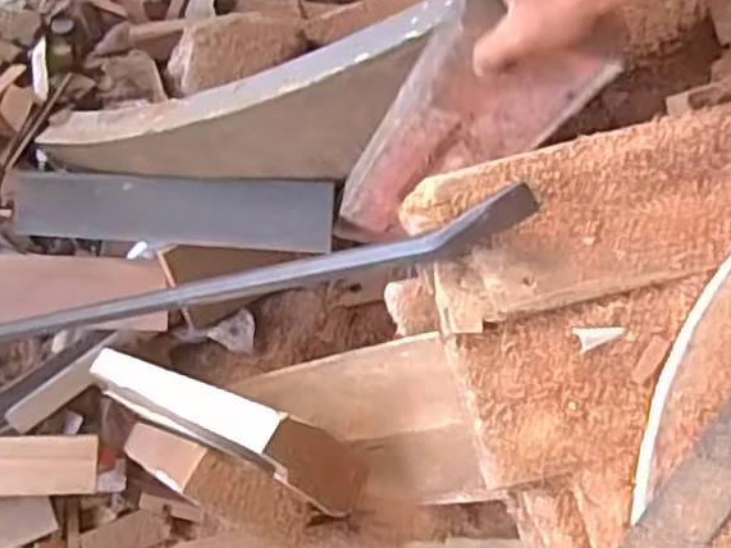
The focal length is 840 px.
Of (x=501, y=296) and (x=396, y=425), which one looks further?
(x=396, y=425)

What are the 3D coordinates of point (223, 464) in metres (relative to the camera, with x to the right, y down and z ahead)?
(-0.115, 0.153, 0.668)

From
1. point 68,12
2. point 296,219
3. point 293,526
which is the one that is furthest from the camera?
point 68,12

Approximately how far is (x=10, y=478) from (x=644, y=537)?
782 mm

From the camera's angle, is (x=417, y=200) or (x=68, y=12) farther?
(x=68, y=12)

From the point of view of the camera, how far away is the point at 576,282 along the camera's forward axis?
21.40 inches

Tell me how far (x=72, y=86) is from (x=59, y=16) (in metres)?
0.105

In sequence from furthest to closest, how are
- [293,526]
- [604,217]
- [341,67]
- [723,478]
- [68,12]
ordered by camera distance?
[68,12] → [341,67] → [293,526] → [604,217] → [723,478]

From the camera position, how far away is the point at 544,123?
28.30 inches

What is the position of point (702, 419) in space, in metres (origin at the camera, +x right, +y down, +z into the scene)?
(0.193, 0.084, 0.505)

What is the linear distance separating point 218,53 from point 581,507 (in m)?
0.741

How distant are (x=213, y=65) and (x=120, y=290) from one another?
304mm

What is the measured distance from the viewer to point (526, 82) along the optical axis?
2.165 ft

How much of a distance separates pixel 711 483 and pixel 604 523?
2.51 inches

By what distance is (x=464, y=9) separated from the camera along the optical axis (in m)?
0.607

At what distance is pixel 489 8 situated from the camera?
0.604m

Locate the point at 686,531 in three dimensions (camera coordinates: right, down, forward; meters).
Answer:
(0.179, 0.145, 0.492)

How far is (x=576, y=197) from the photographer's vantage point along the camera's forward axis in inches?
21.75

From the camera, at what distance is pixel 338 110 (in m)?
0.936

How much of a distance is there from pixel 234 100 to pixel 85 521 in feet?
1.811

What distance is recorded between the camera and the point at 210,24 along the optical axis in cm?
107.0

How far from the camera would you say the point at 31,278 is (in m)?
1.033

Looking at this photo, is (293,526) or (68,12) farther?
(68,12)
